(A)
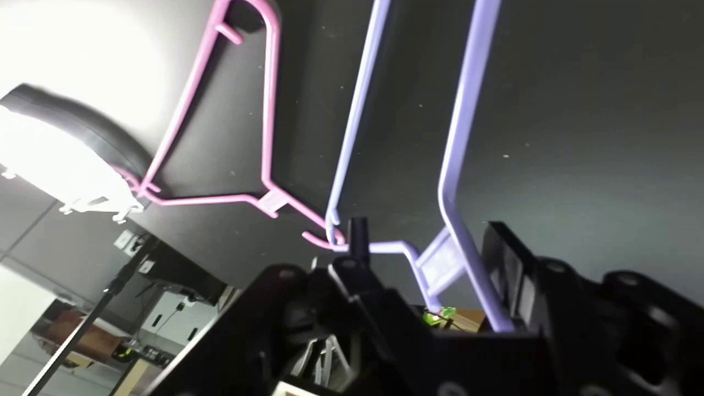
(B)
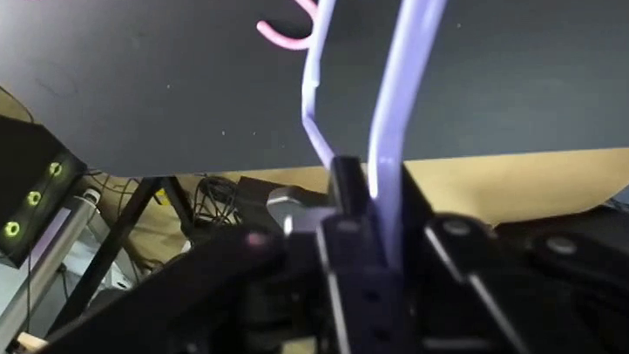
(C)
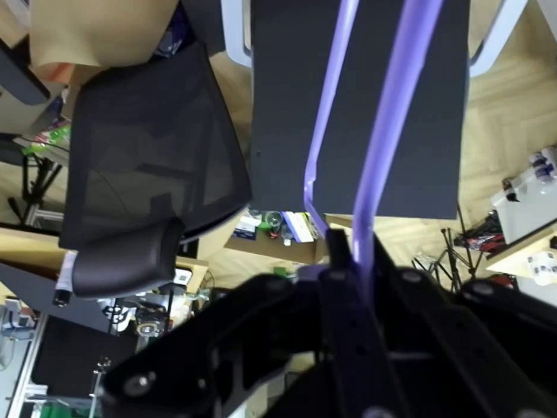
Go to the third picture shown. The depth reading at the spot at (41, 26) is 103 cm.
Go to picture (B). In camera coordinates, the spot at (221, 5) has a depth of 45 cm.
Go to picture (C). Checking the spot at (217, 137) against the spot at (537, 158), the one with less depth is the spot at (217, 137).
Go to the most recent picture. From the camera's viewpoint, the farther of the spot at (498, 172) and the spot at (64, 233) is the spot at (498, 172).
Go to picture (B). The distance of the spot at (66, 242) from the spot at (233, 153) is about 220 cm.
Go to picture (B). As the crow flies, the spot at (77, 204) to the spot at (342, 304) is 271 cm.
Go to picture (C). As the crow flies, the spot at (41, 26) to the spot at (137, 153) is 37 cm.
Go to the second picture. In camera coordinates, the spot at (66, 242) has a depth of 257 cm.
